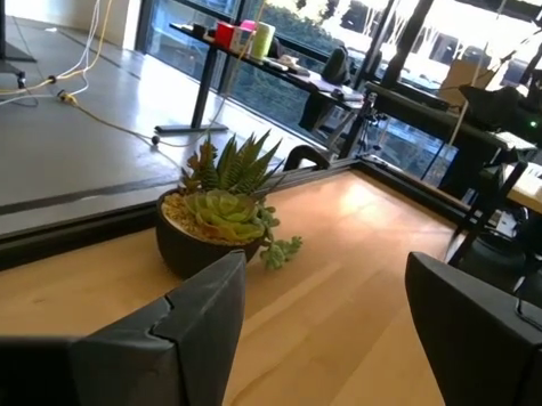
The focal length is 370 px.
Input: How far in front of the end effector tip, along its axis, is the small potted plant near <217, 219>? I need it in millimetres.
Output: 181 mm.
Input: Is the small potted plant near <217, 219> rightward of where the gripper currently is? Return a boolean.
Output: False
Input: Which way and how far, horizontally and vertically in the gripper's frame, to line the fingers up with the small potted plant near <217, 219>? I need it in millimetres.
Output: 66 mm to the left and 59 mm down.
